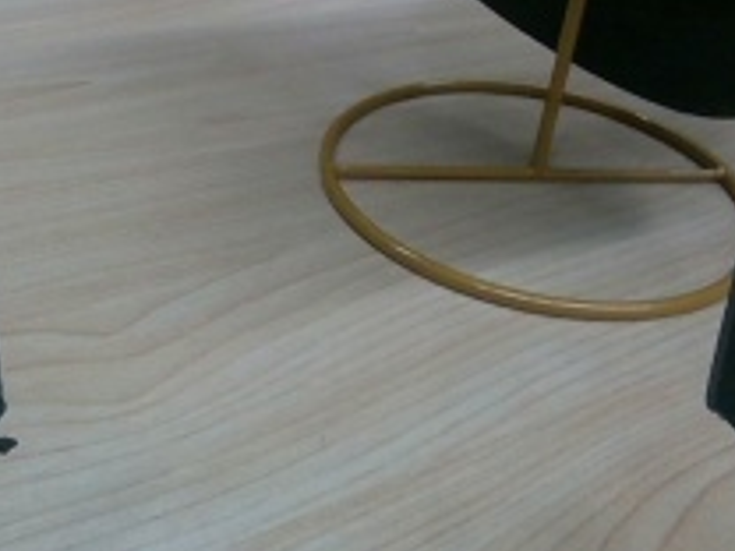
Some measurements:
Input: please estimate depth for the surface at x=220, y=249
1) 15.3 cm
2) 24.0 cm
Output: 2
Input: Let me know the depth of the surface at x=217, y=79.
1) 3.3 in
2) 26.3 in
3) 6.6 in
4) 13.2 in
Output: 4
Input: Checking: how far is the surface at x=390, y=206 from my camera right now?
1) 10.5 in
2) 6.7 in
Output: 1
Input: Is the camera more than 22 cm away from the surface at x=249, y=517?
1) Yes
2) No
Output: 2
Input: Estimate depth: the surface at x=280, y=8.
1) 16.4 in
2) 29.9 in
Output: 1
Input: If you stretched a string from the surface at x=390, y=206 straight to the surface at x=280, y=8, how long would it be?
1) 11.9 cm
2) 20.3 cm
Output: 2
